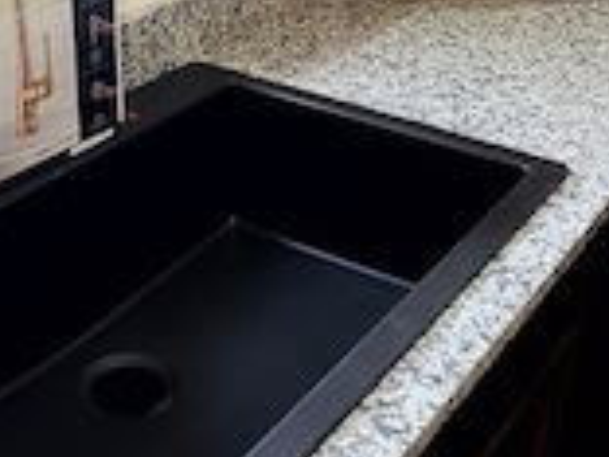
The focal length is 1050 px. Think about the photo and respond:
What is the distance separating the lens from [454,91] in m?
1.37

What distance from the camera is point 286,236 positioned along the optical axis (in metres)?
1.40

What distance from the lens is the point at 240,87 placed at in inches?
52.6

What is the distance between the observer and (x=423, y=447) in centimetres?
82

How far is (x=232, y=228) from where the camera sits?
141cm

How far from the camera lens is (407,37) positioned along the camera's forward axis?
1.54 metres

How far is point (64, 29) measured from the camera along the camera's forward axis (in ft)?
3.52

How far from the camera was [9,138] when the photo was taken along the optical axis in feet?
3.46
